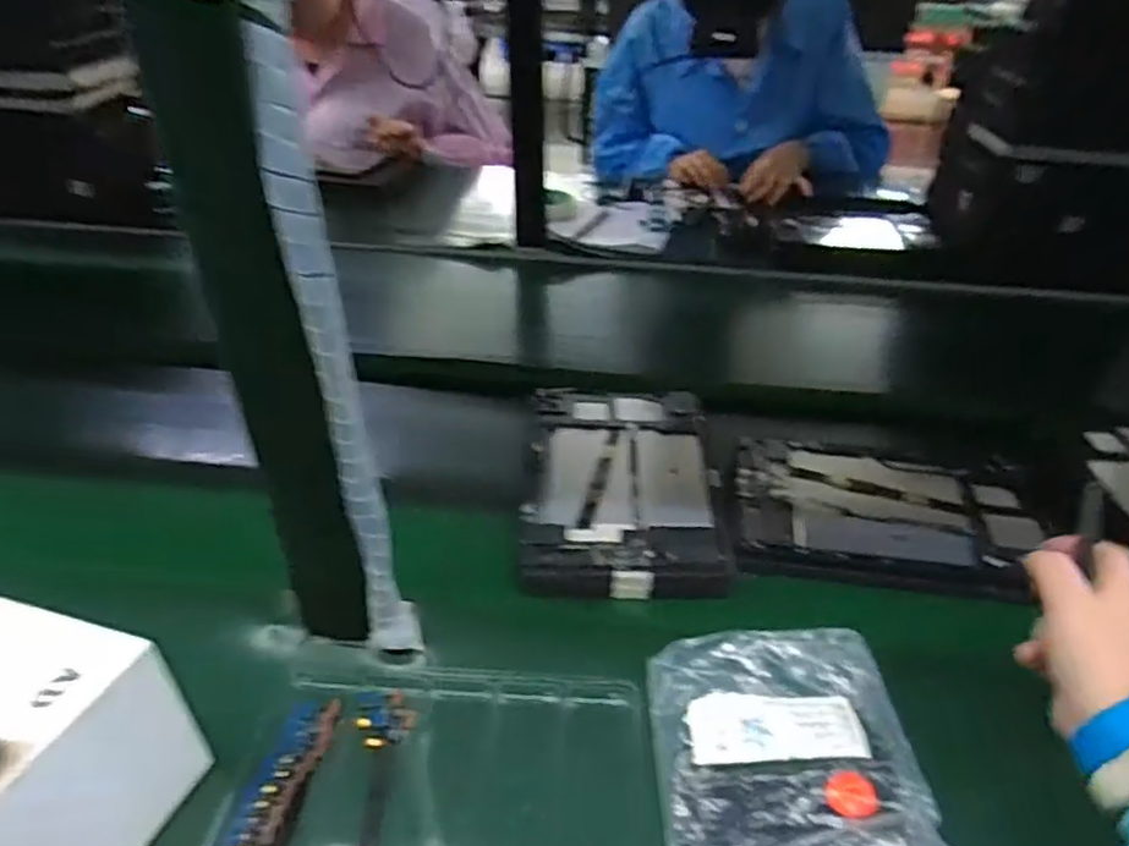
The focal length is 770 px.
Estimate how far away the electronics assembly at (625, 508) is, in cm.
63.7
